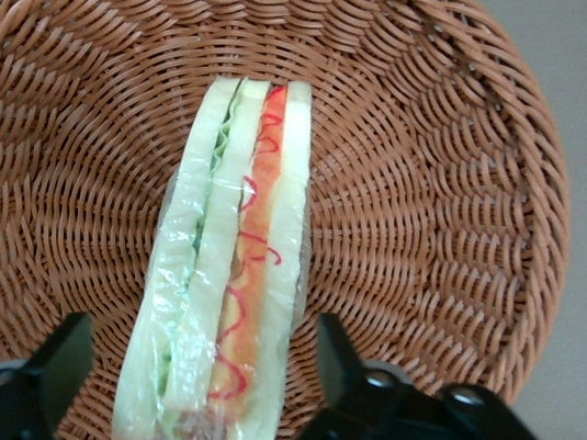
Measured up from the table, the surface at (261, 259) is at 9.6 cm.
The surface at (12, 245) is 2.0 cm above the table.
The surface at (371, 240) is 1.5 cm above the table.
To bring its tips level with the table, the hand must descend 8.3 cm.
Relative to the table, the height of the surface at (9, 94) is 3.6 cm.
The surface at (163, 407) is 12.8 cm above the table.
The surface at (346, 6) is 3.7 cm above the table.
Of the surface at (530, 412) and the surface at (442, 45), the surface at (442, 45) is higher.
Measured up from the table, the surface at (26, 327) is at 2.5 cm.
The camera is 23.5 cm above the table.
